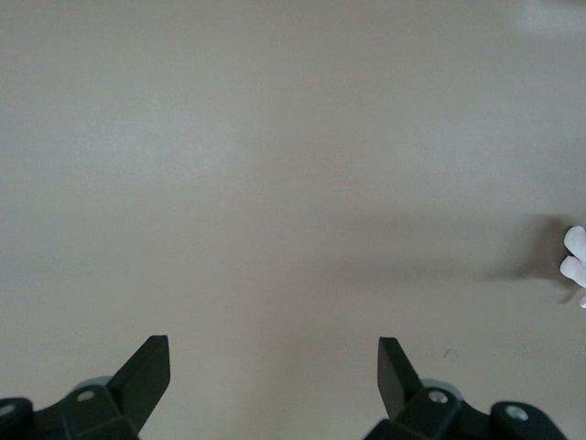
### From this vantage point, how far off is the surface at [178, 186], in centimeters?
About 60.5 cm from the camera.

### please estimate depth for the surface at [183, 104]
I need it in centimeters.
It's 58.8 cm away.

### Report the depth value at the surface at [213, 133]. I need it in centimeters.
Depth: 59.6 cm.

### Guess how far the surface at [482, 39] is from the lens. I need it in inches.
23.5 in, roughly.

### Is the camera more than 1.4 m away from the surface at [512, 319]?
No

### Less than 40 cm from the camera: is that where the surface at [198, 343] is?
No

